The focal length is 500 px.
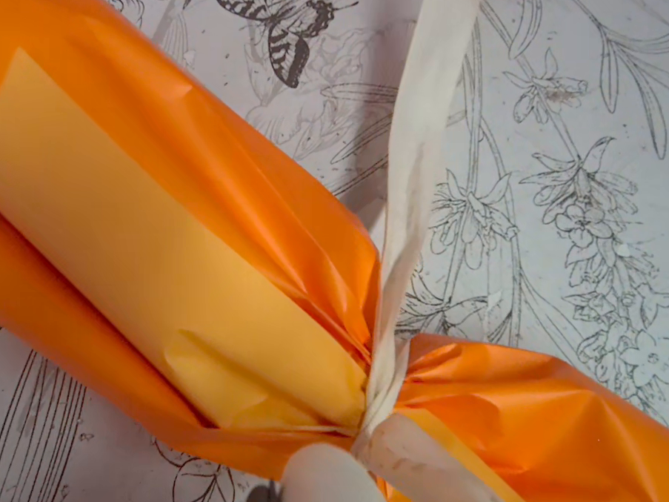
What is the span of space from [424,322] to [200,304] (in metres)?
0.113

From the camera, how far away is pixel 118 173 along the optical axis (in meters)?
0.129

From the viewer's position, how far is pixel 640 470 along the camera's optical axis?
0.511ft

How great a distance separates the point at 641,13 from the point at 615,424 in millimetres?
216

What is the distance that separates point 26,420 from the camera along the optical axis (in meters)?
0.210

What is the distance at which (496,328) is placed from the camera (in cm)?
22.1

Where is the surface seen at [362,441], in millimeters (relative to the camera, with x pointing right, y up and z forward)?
(7, -55, 158)

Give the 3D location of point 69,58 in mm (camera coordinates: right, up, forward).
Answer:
(-78, 53, 137)

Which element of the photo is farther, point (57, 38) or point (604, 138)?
point (604, 138)

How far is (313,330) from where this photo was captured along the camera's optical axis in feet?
0.496

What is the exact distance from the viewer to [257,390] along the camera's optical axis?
155 mm

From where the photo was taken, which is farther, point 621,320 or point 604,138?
point 604,138

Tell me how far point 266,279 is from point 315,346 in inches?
1.00

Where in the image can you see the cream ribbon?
[420, 107]

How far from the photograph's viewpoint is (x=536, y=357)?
18.1 centimetres

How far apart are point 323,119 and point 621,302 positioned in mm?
156

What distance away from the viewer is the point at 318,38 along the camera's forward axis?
0.282 metres

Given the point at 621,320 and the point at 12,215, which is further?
the point at 621,320
